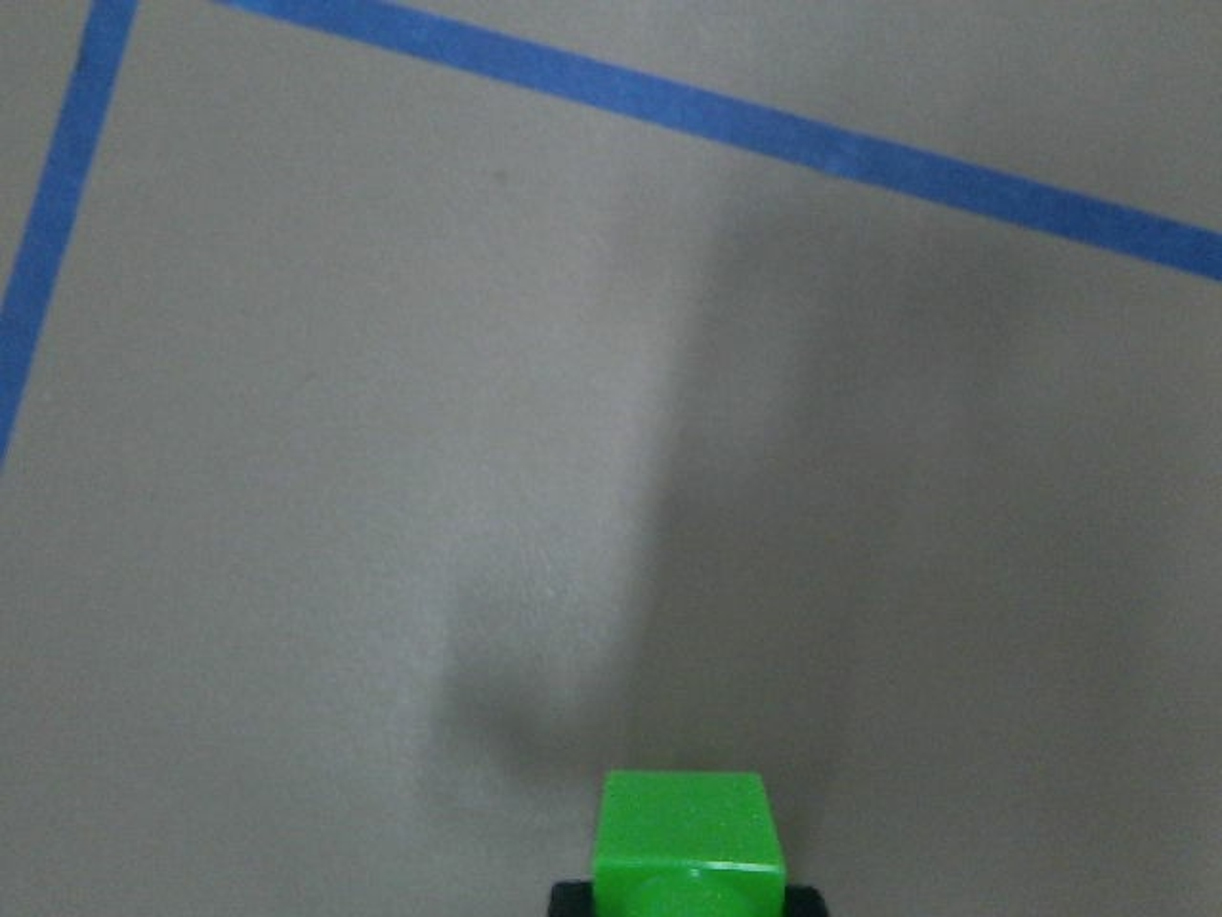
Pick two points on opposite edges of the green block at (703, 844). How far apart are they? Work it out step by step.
Real size ≈ 3.1 cm
Edges: (596, 844), (779, 844)
Size in pixels = 779 - 596 = 183 px
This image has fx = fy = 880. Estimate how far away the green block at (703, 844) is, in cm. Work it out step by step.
Distance = focal length × real size / size in pixels = 880 × 3.1 / 183 = 14.9 cm
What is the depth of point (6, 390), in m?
0.192
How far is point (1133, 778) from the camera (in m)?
0.188
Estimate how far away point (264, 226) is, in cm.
19.2
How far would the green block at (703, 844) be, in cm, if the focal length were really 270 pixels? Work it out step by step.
Distance = focal length × real size / size in pixels = 270 × 3.1 / 183 = 4.6 cm
